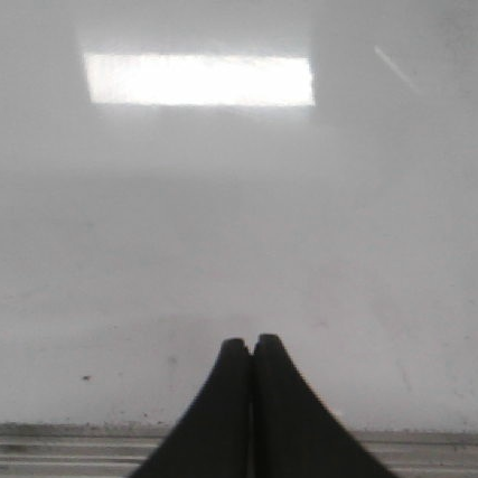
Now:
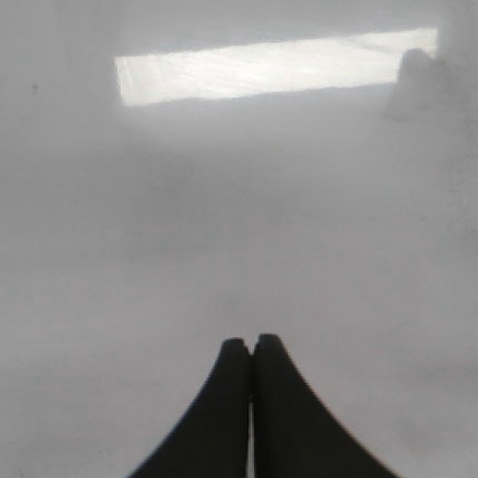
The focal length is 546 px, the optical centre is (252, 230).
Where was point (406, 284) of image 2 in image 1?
[392, 143]
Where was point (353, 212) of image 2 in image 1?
[339, 58]
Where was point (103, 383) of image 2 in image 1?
[28, 220]
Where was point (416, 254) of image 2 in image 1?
[406, 112]
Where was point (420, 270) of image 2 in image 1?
[408, 129]
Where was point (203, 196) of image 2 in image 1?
[169, 21]
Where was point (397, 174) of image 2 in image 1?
[392, 23]
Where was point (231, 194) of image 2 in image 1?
[202, 22]
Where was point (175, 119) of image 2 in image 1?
out of view
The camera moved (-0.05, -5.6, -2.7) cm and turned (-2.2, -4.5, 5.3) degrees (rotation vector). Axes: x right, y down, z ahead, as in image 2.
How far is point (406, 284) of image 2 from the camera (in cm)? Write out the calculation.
Match in image 1: (392, 143)
Lens distortion: small
Without the rotation = (392, 143) rotated by (2.2, 4.5, -5.3) degrees = (430, 104)
Parallax in y = 104 - 284 = -180 px
Pixels from centre = 104 - 230 = -126 px
Depth = (focal length × move down - pixels from centre × move ahead) / parallax = (546 × (-5.6) - (-126) × (-2.7)) / (-180) = (-3057.6 - 340.2) / (-180) = -3397.8 / (-180) = 18.9 cm
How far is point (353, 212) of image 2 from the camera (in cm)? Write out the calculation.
Match in image 1: (339, 58)
Lens distortion: small
Without the rotation = (339, 58) rotated by (2.2, 4.5, -5.3) degrees = (367, 22)
Parallax in y = 22 - 212 = -190 px
Pixels from centre = 22 - 230 = -208 px
Depth = (focal length × move down - pixels from centre × move ahead) / parallax = (546 × (-5.6) - (-208) × (-2.7)) / (-190) = (-3057.6 - 561.6) / (-190) = -3619.2 / (-190) = 19.0 cm
